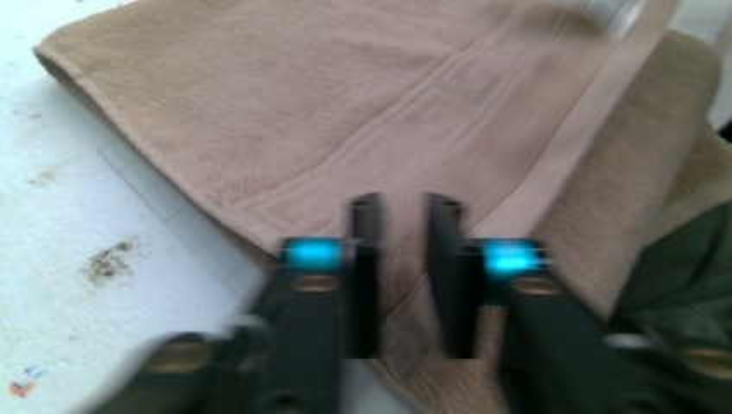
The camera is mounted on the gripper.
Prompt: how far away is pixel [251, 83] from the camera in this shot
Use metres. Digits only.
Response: 0.229

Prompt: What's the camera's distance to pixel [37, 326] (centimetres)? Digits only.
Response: 15.3

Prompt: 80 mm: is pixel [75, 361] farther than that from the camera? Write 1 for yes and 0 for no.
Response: 1

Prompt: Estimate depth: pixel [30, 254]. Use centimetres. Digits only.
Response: 17.1

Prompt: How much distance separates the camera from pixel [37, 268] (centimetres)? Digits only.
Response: 16.8

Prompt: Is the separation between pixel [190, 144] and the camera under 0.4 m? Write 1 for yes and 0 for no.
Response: 1

